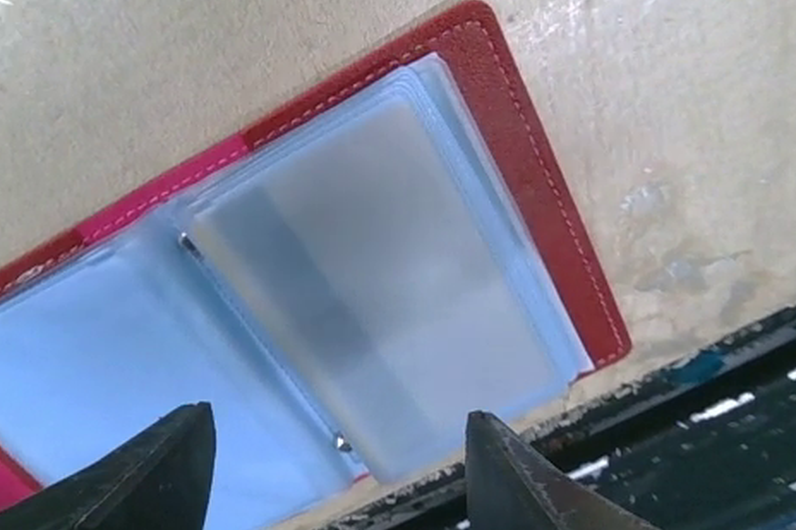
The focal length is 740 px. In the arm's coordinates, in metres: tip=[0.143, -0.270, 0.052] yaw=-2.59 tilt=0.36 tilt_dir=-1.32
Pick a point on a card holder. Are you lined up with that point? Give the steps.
Card holder: at (321, 283)
Spot straight below the gripper: (326, 332)
Gap right in the image ≈ -0.001 m
Gap up in the image ≈ 0.014 m
Image right, in the arm's axes = (cos(yaw), sin(yaw)) = (cos(-2.59), sin(-2.59)) = (-0.852, -0.524)
Image up, in the arm's axes = (-sin(yaw), cos(yaw)) = (0.524, -0.852)
Move = gap right · image right + gap up · image up = -0.001 · (-0.852, -0.524) + 0.014 · (0.524, -0.852) = (0.008, -0.011) m
Goal = tip + move = (0.143, -0.270) + (0.008, -0.011) = (0.151, -0.281) m
Distance to move = √(0.008² + (-0.011)²) = 0.014 m
Lined up (within 0.02 m)? 0.014 < 0.02, so yes
